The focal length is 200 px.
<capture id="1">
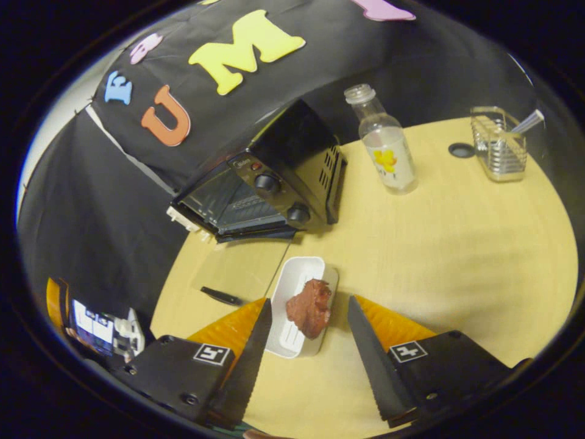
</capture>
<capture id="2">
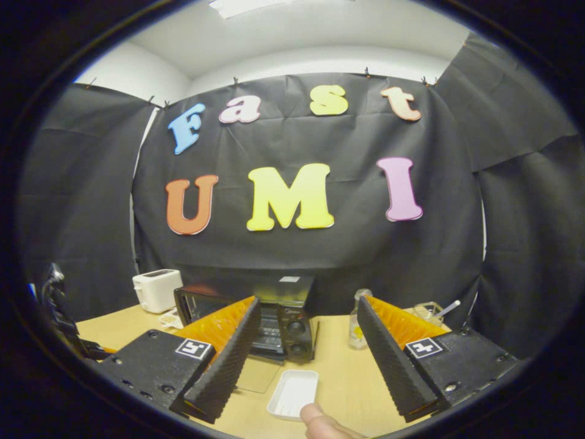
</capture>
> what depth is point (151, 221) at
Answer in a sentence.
It's 783 mm away.
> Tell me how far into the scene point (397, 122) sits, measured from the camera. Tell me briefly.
Close to 726 mm.
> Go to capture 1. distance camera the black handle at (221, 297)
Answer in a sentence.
I'd say 310 mm.
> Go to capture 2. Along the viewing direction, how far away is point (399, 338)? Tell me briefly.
Somewhere near 72 mm.
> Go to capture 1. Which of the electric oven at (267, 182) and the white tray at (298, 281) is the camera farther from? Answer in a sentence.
The more distant is the white tray.
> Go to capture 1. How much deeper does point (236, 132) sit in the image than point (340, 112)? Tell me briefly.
Estimated 150 mm.
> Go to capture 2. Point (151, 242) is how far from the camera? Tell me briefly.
Maybe 770 mm.
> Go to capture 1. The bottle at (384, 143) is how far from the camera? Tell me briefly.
217 mm.
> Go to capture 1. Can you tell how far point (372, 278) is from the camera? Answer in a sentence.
Its depth is about 230 mm.
